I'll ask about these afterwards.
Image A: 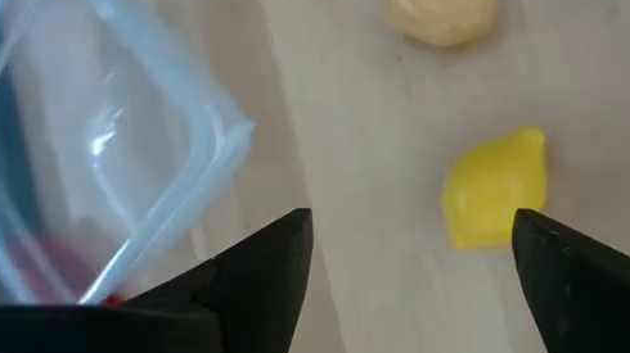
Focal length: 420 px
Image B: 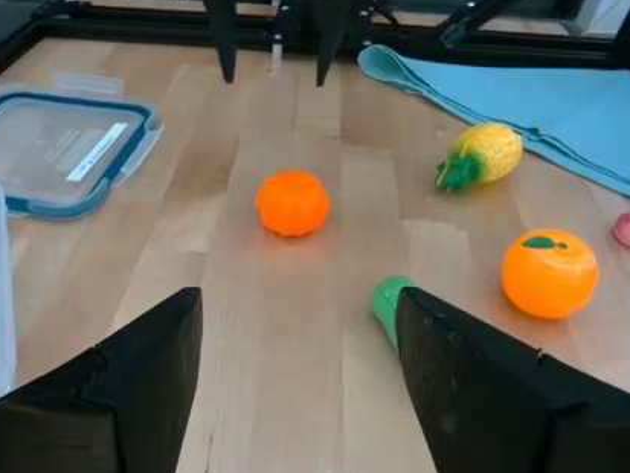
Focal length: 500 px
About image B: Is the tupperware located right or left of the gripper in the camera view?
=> Left
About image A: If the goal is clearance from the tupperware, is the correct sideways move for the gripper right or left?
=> Right
